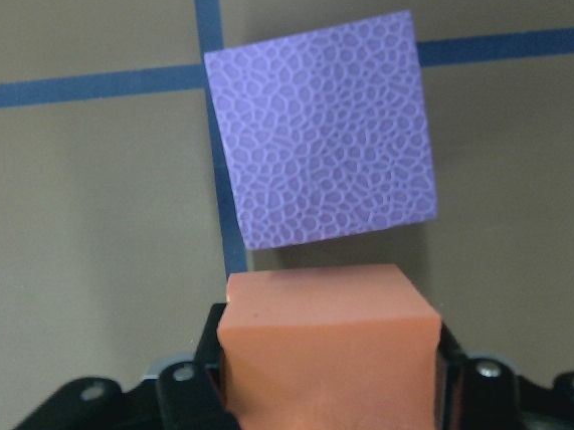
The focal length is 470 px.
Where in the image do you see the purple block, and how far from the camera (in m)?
(323,143), 0.136 m

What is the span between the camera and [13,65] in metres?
0.197

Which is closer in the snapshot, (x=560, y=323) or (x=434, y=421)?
(x=434, y=421)

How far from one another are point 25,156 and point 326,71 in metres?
0.145

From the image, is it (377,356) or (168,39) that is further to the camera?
(168,39)

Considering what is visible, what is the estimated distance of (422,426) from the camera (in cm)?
13.1

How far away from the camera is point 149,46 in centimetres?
19.3

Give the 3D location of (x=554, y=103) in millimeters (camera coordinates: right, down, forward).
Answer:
(110, -46, 192)

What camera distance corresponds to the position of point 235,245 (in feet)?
0.690

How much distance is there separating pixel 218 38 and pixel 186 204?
71 mm

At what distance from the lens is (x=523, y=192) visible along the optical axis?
200 millimetres

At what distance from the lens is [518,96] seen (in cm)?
19.2

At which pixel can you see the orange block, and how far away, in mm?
(326,364), 129 mm

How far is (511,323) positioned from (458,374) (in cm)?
11.9

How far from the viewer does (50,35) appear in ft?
0.634

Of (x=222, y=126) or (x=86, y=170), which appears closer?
(x=222, y=126)

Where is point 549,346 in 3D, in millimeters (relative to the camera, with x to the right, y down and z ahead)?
(121, 60, 216)

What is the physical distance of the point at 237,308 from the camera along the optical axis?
0.450 feet

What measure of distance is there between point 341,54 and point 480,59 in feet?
0.288
